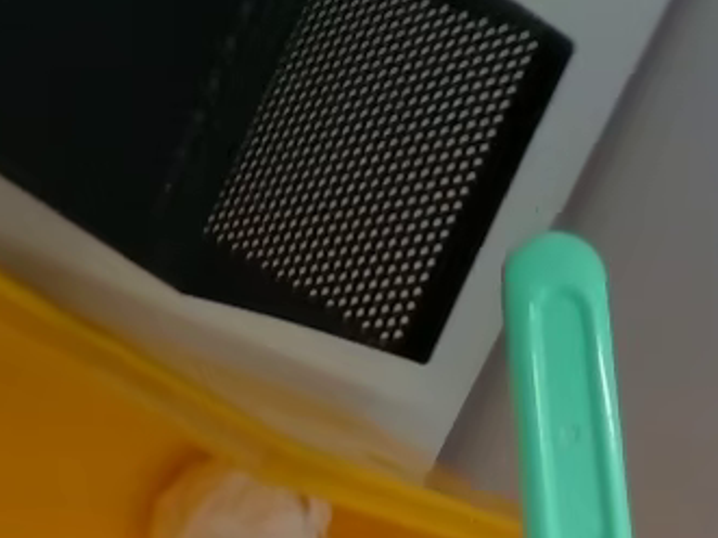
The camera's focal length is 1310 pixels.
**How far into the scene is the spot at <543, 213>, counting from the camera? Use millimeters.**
472 mm

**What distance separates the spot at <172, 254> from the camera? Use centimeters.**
21.5 cm

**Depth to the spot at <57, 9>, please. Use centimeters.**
25.2 cm

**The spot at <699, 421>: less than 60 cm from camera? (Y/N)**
Y

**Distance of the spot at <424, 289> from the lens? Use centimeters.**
27.0 cm

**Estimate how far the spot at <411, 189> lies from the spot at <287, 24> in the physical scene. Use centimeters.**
7.4 cm

